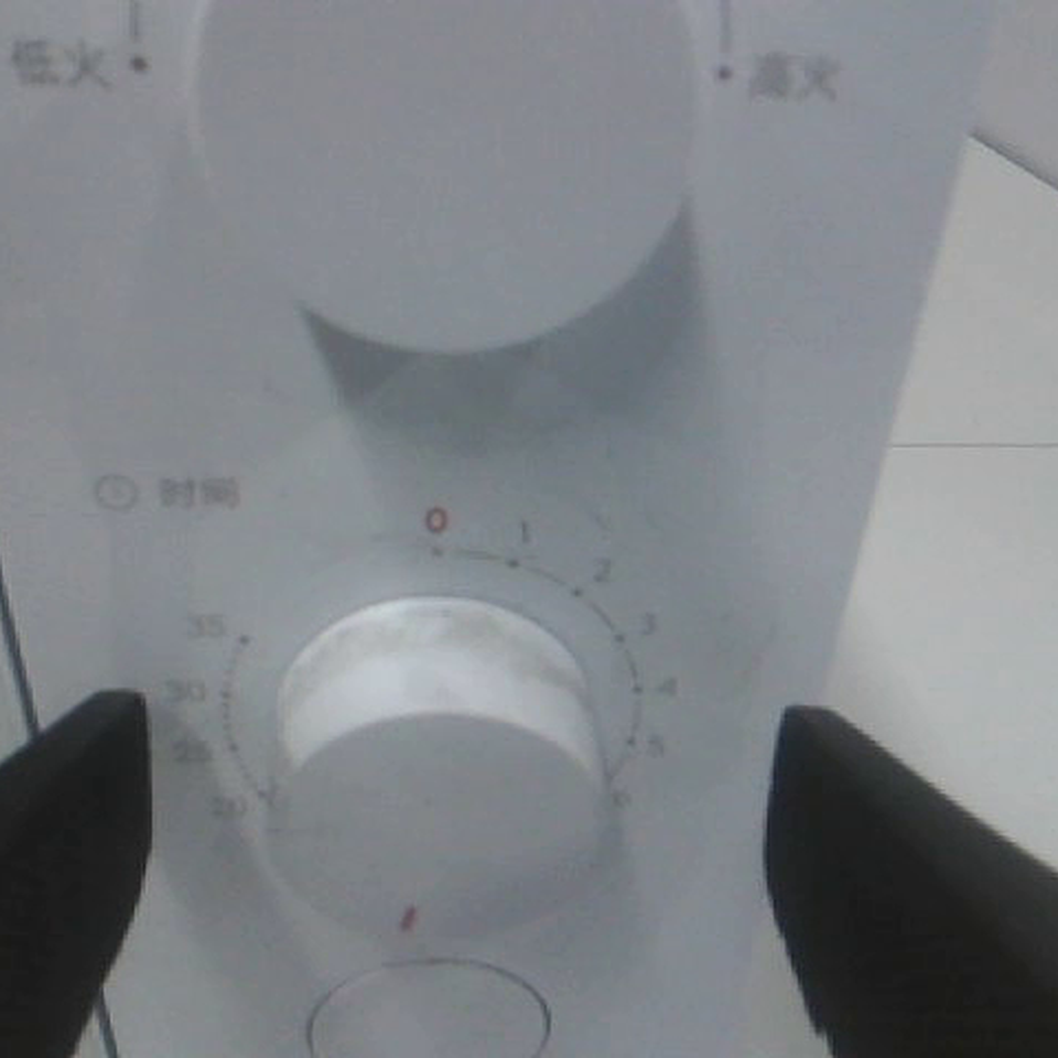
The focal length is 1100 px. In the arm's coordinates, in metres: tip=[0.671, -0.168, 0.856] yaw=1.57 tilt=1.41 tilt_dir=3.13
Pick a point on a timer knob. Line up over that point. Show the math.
Timer knob: pixel (428, 695)
Going straight down, the gripper lands at: (474, 776)
Offset right in the picture ≈ -0.006 m
Offset up in the picture ≈ -0.005 m (measured parallel to the ground, though from here the point appears above the landing spot)
Picture right, in the arm's axes = (cos(yaw), sin(yaw)) = (cos(1.57), sin(1.57)) = (0.001, 1.000)
Picture up, in the arm's axes = (-sin(yaw), cos(yaw)) = (-1.000, 0.001)
Move = offset right · picture right + offset up · picture up = -0.006 · (0.001, 1.000) + (-0.005) · (-1.000, 0.001) = (0.005, -0.006) m
Target = tip + move = (0.671, -0.168) + (0.005, -0.006) = (0.676, -0.174) m
Length of the move = √(0.005² + (-0.006)²) = 0.008 m
Lined up already (within 0.02 m)? 0.008 < 0.02, so yes
